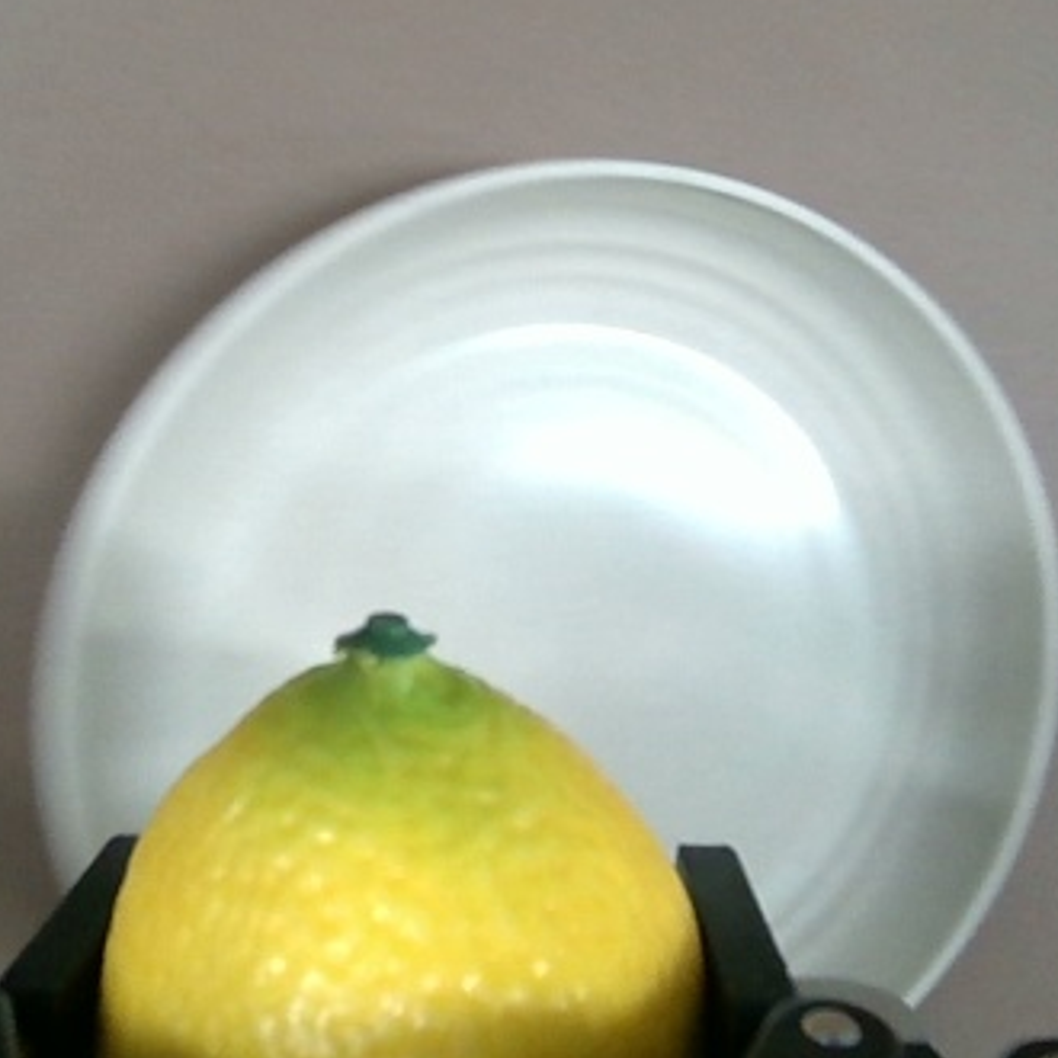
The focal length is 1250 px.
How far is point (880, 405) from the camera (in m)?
0.24
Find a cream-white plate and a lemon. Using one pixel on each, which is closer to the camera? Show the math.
Cream-white plate: pixel (613, 418), depth ≈ 23.2 cm
Lemon: pixel (402, 979), depth ≈ 10.2 cm
Compare the depths: 10.2 < 23.2
Closer to the camera: lemon
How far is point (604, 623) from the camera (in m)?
0.24
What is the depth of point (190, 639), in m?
0.23
